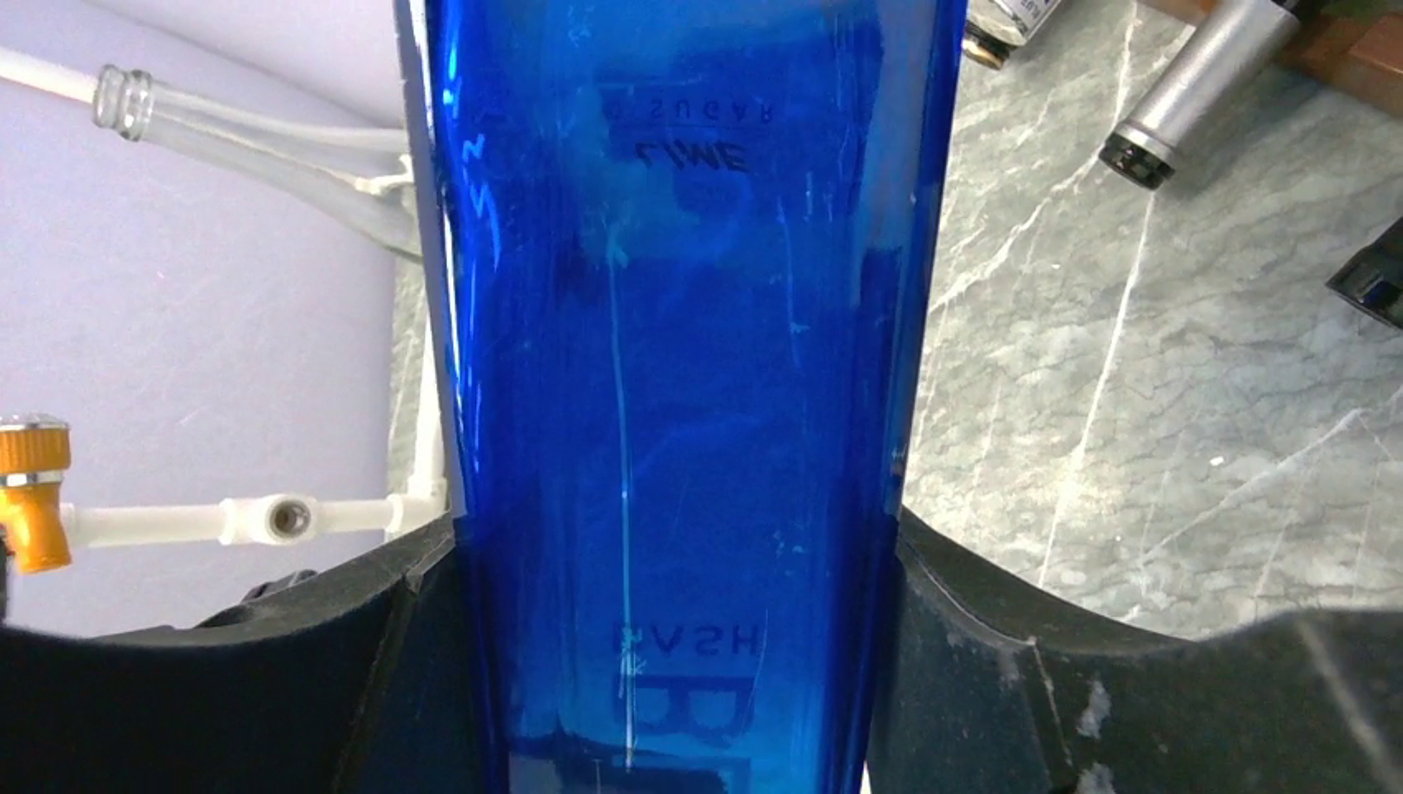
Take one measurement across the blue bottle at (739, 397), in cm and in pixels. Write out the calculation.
True size ≈ 6.1 cm
Edge pixels: (452, 397), (912, 397)
Size in pixels = 912 - 452 = 460 px
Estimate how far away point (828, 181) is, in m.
0.086
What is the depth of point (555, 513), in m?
0.095
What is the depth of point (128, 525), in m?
0.456
